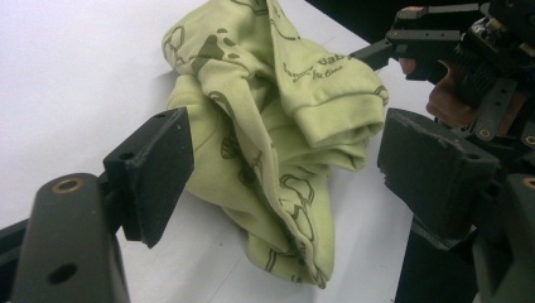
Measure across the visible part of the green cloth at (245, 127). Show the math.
Physical span ≈ 12.3 cm
Opposite edges: (170, 101), (361, 167)
Span in the image = √((361 - 170)² + (167 - 101)²) = 202 px
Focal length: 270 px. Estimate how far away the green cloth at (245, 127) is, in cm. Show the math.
Distance = focal length · physical span / span in the image = 270 · 12.3 / 202 = 16.4 cm
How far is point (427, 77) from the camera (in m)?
0.226
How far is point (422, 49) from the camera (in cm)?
20.2
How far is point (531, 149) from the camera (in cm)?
15.8
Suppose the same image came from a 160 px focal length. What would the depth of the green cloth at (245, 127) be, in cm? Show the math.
Distance = focal length · physical span / span in the image = 160 · 12.3 / 202 = 9.7 cm
